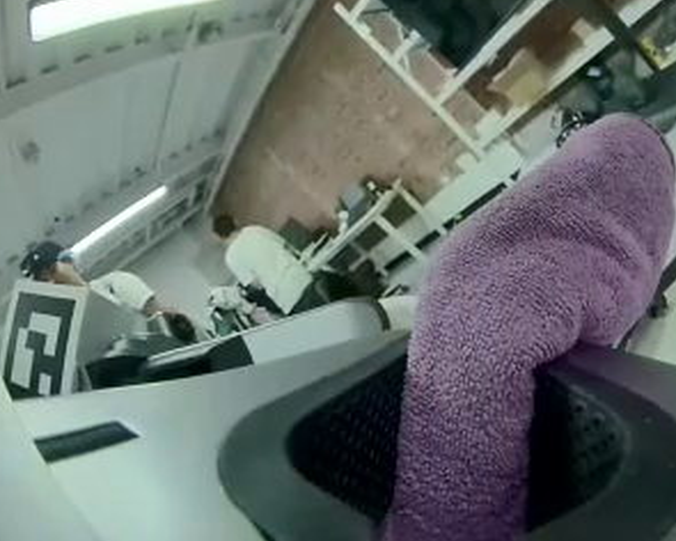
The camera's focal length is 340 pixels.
What distance separates the surface at (296, 74) from the camera? Tell me briefly.
3.33 meters, roughly.
Which object has the greater depth, the surface at (255, 118) or the folded cloth at pixel (535, 306)? Tell me briefly.
It would be the surface at (255, 118).
How far is the surface at (255, 118) to the folded cloth at pixel (535, 306)? Tell me briefly.
I'd say 4.52 meters.
What depth does the camera see the surface at (246, 214) at? Tell me briefly.
5.40 meters from the camera.
Which sits closer to the camera, the surface at (425, 331) or the surface at (521, 53), in this frame? Tell me briefly.
Looks like the surface at (425, 331).
Let me know the depth of the surface at (191, 166). Tell me briefly.
Maybe 4.41 meters.
